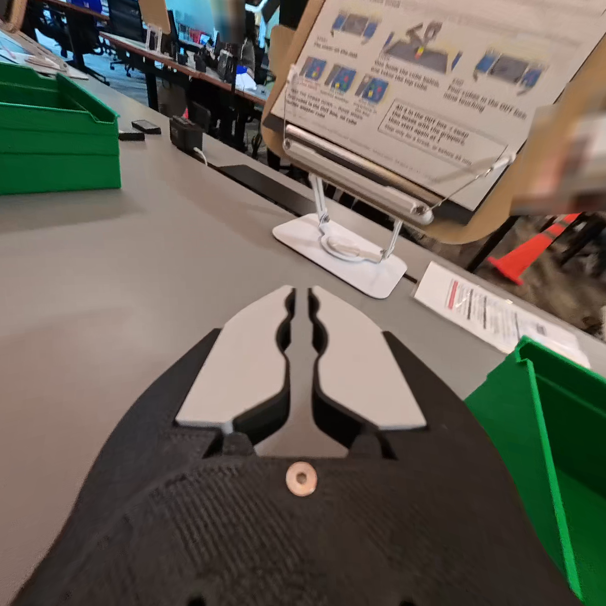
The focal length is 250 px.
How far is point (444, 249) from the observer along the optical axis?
2648 mm

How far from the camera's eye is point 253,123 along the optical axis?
3232 millimetres

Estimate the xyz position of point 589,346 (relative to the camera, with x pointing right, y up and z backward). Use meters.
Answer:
(0.521, -0.078, -0.462)

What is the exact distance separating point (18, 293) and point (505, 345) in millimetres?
591

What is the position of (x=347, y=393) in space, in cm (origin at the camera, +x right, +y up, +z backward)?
(1.3, -2.6, -7.3)

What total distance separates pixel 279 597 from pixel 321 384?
0.141ft

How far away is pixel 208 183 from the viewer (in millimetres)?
515

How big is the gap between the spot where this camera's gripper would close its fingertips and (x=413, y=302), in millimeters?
315

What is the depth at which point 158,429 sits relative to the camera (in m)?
0.06

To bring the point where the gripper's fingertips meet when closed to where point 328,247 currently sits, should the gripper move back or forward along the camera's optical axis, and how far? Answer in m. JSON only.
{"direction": "forward", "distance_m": 0.298}

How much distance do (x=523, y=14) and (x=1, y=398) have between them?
53.8 centimetres

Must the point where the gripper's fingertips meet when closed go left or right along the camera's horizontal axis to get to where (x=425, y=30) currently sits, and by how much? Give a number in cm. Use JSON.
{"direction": "right", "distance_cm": 13.0}

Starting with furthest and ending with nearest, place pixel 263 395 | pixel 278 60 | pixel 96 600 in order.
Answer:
pixel 278 60 > pixel 263 395 > pixel 96 600

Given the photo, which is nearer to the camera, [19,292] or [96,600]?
[96,600]

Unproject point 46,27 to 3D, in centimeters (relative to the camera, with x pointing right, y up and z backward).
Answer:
(-307.6, 331.1, -305.3)

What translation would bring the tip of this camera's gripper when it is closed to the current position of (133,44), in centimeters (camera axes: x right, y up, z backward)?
(-139.1, 211.9, -194.7)

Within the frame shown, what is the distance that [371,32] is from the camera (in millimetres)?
290

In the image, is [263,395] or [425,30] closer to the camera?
[263,395]

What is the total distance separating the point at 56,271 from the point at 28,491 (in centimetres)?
20.5

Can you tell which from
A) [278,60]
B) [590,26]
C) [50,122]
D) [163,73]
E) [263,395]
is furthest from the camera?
[163,73]

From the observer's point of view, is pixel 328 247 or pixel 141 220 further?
pixel 328 247

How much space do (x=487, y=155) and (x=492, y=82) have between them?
6.8 cm

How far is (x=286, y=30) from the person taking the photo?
5.042 ft

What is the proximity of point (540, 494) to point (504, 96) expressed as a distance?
0.33 meters

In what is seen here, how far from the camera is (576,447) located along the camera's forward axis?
0.771 feet

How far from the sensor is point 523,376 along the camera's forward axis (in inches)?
7.48

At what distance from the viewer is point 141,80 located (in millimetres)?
4381
